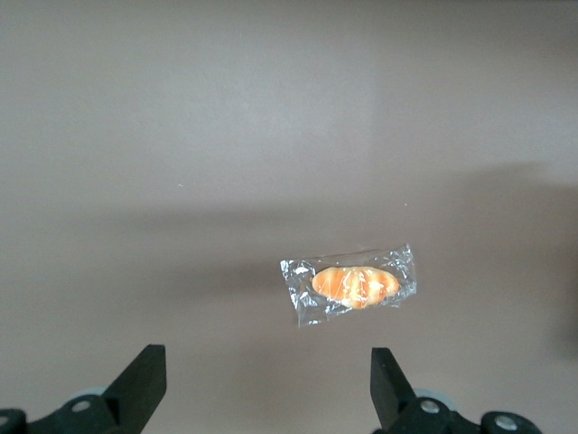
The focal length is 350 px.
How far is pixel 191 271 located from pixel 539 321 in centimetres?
59.8

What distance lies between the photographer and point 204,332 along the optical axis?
53.4cm

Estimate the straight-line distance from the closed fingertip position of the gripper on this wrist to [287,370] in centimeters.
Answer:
43.8

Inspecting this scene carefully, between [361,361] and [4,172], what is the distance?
0.589m

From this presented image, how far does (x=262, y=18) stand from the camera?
0.470m

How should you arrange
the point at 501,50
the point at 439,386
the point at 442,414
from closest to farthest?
the point at 442,414 → the point at 501,50 → the point at 439,386

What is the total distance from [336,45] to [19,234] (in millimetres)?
511

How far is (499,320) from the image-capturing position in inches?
23.53

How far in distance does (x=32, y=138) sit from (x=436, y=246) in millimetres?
603

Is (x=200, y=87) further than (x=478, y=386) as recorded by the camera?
No

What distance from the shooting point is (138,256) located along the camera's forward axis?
0.504m

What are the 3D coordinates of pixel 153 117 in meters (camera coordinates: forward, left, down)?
(0.474, 0.188, -0.142)

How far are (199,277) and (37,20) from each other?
38.8 cm

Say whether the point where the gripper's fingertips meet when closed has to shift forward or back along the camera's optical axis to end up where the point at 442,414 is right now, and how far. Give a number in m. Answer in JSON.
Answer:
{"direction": "back", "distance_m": 0.066}

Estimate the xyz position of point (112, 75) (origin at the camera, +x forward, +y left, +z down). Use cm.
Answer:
(45.9, 23.6, -19.3)

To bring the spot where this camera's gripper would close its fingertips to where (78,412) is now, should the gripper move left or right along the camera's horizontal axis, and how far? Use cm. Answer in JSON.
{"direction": "left", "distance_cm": 4.8}

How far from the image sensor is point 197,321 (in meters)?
0.530

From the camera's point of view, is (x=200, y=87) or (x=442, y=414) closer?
(x=442, y=414)

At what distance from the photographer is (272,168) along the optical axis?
1.663 ft

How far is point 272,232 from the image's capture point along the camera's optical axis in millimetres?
522

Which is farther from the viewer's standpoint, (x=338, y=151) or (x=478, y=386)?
(x=478, y=386)

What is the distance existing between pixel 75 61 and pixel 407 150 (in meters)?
0.473

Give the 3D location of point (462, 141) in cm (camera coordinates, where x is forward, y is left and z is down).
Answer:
(53.7, -26.4, -12.4)

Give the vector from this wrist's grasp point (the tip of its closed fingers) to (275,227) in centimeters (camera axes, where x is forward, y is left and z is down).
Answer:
(35.8, 1.1, -4.4)

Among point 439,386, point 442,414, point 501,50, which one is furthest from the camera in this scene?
point 439,386

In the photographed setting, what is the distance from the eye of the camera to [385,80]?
505 mm

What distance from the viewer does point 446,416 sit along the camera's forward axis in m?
0.097
